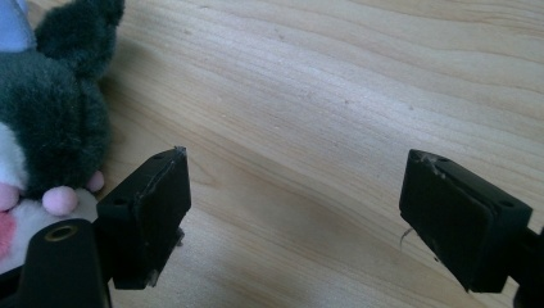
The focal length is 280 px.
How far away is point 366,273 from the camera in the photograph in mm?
132

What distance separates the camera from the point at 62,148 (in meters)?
0.093

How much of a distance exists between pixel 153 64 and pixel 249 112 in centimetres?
5.3

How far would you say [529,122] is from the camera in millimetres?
141

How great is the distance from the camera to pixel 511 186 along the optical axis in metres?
0.138

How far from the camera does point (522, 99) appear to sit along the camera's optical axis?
0.142m

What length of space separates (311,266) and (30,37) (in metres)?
0.142

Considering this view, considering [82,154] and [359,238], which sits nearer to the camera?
[82,154]

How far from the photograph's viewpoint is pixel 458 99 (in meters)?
0.141

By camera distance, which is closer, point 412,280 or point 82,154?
point 82,154

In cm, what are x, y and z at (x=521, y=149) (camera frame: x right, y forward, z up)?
(12.6, 14.0, 0.2)

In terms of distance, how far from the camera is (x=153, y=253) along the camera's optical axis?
6.9 centimetres

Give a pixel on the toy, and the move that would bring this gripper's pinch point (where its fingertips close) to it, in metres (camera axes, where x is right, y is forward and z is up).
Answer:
[51, 128], offset (-0.080, -0.023, 0.015)

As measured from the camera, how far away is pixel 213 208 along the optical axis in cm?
13.2

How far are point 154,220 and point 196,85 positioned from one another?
0.083 metres

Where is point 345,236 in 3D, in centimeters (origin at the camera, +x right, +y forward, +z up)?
(3.6, 13.3, -4.0)

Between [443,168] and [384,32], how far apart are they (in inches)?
3.67
